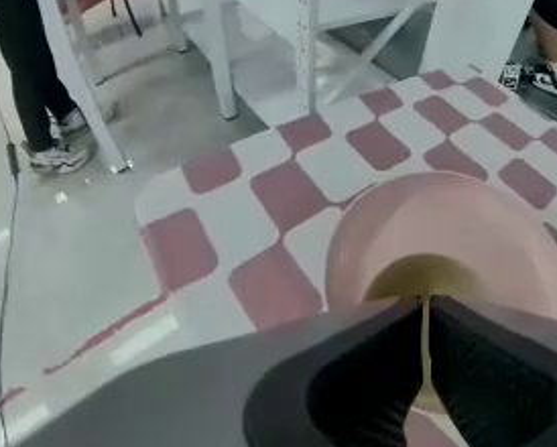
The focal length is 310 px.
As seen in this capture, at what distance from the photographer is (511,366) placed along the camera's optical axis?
0.187 ft

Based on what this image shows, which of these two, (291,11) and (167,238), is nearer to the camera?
(167,238)

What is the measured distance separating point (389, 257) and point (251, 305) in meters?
0.139

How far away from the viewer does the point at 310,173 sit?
0.372m

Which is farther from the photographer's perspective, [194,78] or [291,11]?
[194,78]

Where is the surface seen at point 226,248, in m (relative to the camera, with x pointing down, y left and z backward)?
(0.025, 0.052, -0.334)

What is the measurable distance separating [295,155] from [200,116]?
1.158 meters

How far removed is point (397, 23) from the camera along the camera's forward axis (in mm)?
724

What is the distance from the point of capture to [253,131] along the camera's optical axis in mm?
1335

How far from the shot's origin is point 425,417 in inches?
8.98

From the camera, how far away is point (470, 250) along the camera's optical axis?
287mm

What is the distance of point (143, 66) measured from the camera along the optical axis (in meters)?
1.684

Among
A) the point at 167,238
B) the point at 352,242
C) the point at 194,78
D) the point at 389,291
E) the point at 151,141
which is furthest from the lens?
the point at 194,78

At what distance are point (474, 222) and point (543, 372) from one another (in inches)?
11.77

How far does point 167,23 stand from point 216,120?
3.796 ft

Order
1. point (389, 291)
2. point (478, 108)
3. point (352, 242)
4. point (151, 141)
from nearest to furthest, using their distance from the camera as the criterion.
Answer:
point (389, 291)
point (352, 242)
point (478, 108)
point (151, 141)

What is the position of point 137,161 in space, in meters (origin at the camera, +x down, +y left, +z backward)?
(-0.224, 0.579, -1.305)

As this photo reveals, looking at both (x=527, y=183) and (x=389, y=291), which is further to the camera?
(x=527, y=183)

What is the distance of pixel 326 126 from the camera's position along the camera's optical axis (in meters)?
0.410

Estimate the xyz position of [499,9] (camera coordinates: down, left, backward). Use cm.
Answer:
(-57.3, -54.2, -53.4)

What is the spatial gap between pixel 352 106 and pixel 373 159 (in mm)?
108

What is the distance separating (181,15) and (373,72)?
1273mm

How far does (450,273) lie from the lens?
0.785 ft
